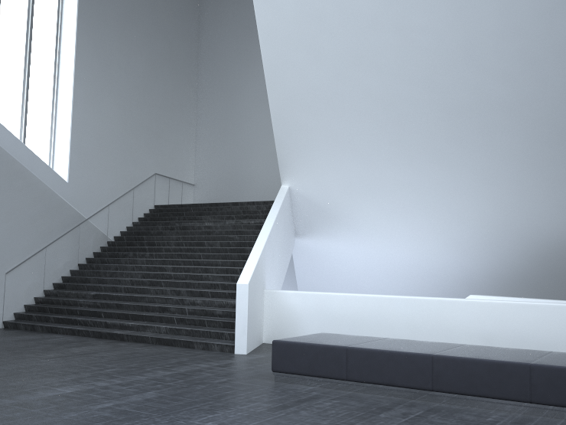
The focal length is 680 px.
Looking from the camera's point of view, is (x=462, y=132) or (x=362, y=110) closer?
(x=462, y=132)

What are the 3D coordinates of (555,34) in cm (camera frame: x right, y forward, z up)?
(434, 1078, 284)

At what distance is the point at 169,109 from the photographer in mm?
24456

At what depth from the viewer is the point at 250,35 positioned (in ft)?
84.5

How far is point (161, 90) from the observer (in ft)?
78.0

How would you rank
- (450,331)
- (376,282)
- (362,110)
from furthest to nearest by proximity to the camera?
(376,282) → (362,110) → (450,331)

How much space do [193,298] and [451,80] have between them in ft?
23.3

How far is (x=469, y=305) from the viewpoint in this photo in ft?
39.1

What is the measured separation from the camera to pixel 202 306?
1467 centimetres

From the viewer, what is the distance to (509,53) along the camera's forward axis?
1148 centimetres

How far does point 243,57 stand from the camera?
84.8 ft

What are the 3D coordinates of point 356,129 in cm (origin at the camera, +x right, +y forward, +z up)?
(162, 1502, 183)

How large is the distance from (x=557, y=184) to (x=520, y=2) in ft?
13.1

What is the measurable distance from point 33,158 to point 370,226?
343 inches

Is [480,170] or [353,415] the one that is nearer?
[353,415]

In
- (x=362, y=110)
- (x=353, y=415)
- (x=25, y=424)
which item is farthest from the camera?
(x=362, y=110)

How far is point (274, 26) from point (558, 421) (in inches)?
373

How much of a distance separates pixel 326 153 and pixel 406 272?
14.0 ft

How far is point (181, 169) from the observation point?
2549cm

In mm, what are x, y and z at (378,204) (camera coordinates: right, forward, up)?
(2346, 16615, 209)

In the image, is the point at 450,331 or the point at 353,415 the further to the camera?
the point at 450,331

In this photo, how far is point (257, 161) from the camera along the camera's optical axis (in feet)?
82.5

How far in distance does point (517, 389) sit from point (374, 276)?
1149cm
